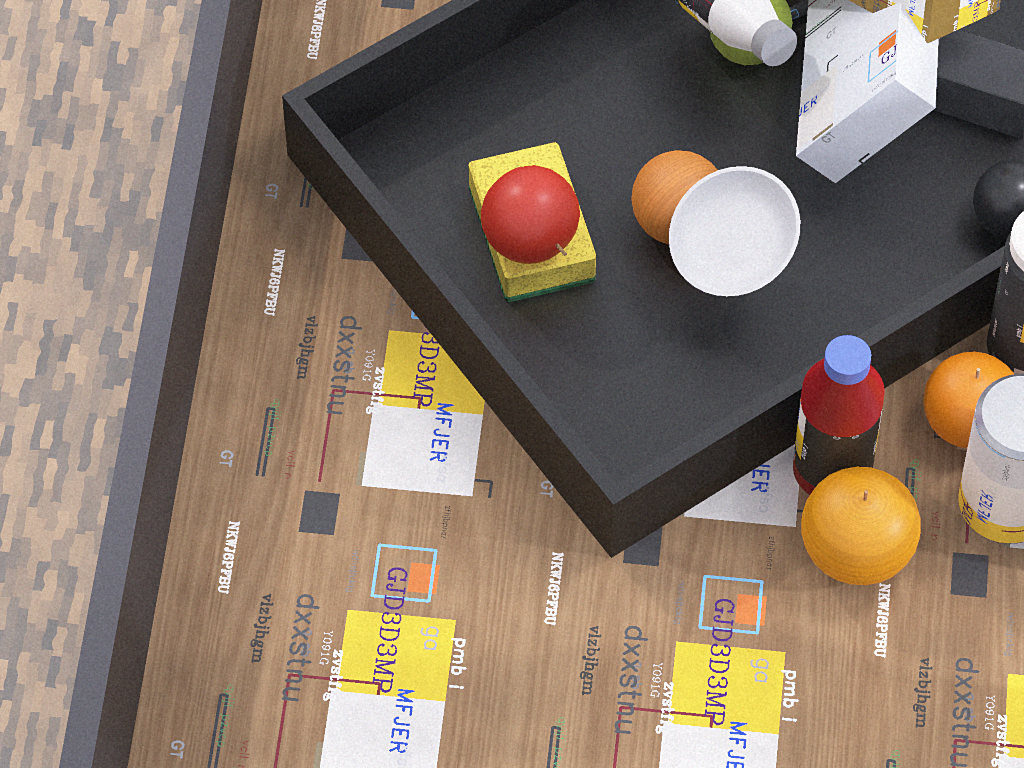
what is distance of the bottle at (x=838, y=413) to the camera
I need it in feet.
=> Relative to the camera, the bottle at (x=838, y=413) sits at a depth of 8.4 ft.
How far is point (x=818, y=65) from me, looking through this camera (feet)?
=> Point (x=818, y=65) appears at a camera distance of 9.1 ft.
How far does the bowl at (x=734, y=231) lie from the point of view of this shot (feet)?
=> Measured from the camera, the bowl at (x=734, y=231) is 8.8 ft away.
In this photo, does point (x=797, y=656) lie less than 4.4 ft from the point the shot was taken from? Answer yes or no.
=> No
